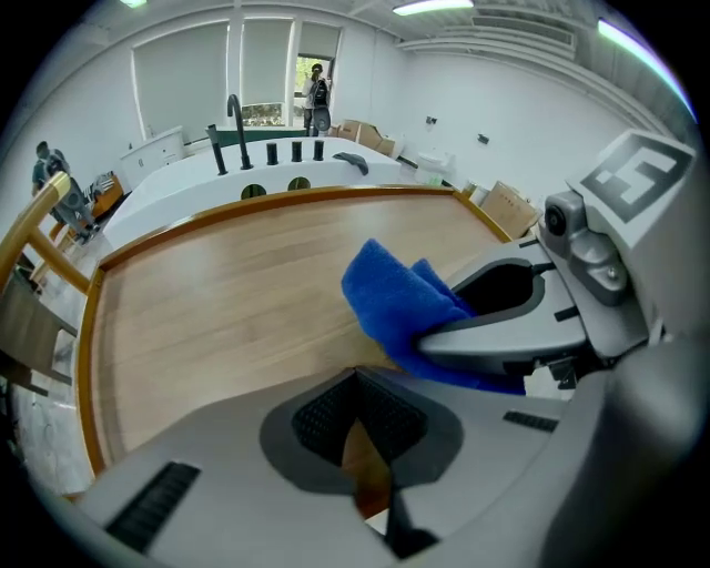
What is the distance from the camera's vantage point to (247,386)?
0.091 m

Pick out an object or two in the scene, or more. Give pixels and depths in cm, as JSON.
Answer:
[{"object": "cloth", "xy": [394, 301], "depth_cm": 9.4}]

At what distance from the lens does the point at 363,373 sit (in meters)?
0.097

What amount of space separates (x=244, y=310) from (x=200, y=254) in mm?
85

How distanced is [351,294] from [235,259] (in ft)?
0.382

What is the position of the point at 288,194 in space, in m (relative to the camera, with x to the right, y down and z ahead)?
(-0.077, -0.108, 0.177)

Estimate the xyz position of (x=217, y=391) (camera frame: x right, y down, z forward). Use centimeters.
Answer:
(-9.2, 7.1, 8.3)

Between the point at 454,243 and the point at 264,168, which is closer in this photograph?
the point at 454,243

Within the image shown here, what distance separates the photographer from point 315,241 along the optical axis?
0.542ft

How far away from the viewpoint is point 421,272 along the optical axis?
11.7 centimetres

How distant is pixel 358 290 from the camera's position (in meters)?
0.102

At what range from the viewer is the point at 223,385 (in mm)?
86

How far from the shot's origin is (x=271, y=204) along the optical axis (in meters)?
0.173

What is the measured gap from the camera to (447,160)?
7.122ft

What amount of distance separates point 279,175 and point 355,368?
0.754m

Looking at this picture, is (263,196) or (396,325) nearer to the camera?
(396,325)

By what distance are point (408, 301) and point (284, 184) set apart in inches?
29.79
